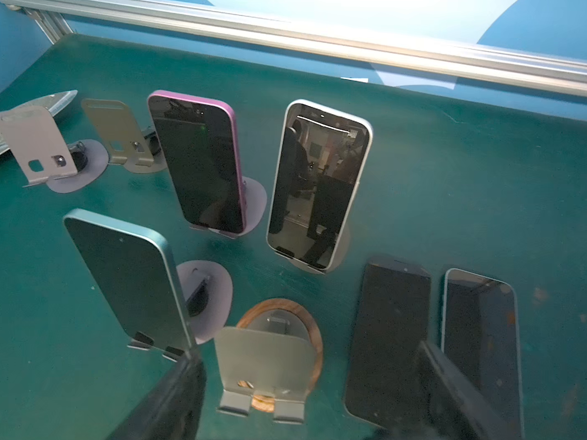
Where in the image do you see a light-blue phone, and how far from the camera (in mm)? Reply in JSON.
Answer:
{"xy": [480, 330], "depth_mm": 286}

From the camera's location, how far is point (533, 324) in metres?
0.29

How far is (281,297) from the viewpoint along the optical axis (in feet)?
1.03

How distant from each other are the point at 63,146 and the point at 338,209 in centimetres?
34.1

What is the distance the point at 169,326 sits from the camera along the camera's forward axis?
0.757ft

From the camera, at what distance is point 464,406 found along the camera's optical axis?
0.07 m

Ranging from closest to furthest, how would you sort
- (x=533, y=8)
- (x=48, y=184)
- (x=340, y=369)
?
(x=340, y=369)
(x=533, y=8)
(x=48, y=184)

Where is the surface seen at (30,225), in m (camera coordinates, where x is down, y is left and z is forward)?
(0.006, 0.330, 0.366)

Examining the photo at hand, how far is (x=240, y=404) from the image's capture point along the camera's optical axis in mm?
232

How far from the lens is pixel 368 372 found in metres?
0.28

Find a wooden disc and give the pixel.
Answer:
(316,340)

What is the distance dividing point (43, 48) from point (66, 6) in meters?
0.12

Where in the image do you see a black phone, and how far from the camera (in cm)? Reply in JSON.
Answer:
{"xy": [385, 338], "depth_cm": 28.8}

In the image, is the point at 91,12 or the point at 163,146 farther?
the point at 91,12

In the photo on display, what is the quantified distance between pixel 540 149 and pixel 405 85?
8.54 inches

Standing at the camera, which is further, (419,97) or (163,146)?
(419,97)

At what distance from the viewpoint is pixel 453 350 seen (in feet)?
0.92

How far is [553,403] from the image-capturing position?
26.1 cm

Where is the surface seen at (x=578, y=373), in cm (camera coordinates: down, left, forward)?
(13.9, -27.5, 27.0)

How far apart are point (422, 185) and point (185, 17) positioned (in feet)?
1.42
